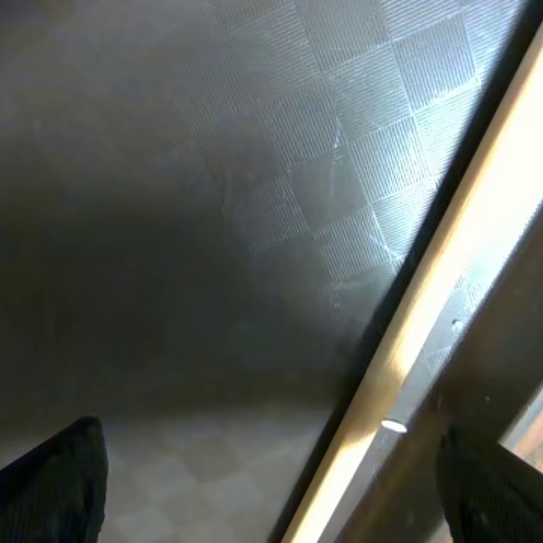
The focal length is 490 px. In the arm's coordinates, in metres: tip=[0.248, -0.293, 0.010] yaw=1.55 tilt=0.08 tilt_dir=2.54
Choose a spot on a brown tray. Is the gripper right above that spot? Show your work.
Brown tray: at (314, 122)
Going straight down, the gripper lands at: (266, 395)
Error right in the image ≈ 0.009 m
Error up in the image ≈ 0.059 m
Image right, in the arm's axes = (cos(yaw), sin(yaw)) = (cos(1.55), sin(1.55)) = (0.021, 1.000)
Image up, in the arm's axes = (-sin(yaw), cos(yaw)) = (-1.000, 0.021)
Move = error right · image right + error up · image up = 0.009 · (0.021, 1.000) + 0.059 · (-1.000, 0.021) = (-0.059, 0.010) m
Target = tip + move = (0.248, -0.293) + (-0.059, 0.010) = (0.189, -0.283) m
Length of the move = √((-0.059)² + 0.010²) = 0.060 m
Lined up (within 0.02 m)? 0.060 ≥ 0.02, so no
